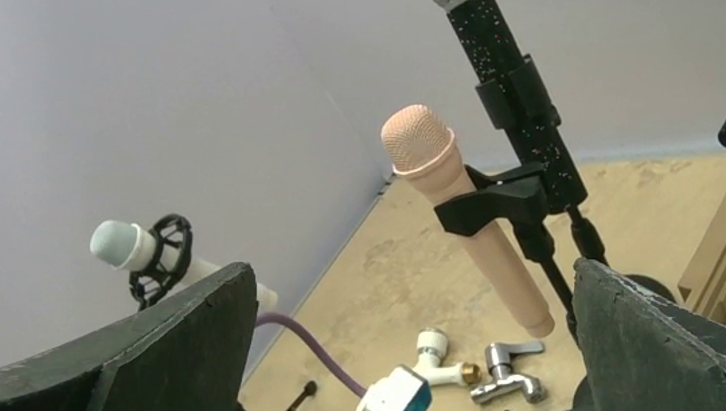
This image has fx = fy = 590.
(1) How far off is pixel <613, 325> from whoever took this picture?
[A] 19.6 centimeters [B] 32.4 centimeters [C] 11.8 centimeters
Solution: [C]
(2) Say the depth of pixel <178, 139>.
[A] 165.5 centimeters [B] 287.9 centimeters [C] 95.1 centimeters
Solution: [C]
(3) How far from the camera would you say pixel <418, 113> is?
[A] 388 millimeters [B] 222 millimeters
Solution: [A]
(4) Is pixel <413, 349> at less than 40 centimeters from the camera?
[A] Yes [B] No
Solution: [B]
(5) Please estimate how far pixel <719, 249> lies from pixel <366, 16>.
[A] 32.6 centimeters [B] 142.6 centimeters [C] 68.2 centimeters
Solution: [C]
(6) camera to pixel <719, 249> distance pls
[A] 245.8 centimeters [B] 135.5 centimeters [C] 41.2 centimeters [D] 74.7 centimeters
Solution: [C]
